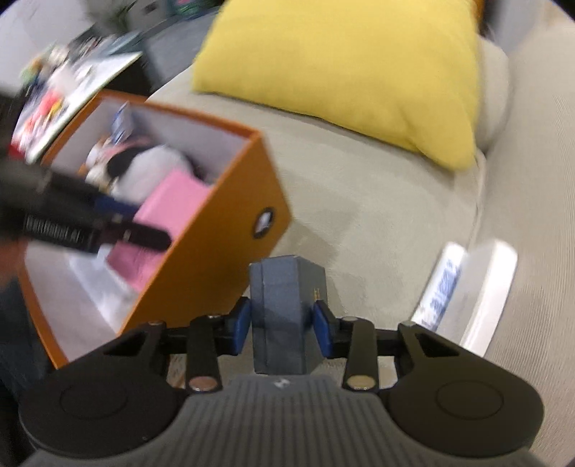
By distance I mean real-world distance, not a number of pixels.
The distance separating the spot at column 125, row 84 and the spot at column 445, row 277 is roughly 1016 millimeters.
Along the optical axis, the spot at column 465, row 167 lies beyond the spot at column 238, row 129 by 80 millimeters.
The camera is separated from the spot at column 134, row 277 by 196 millimeters.
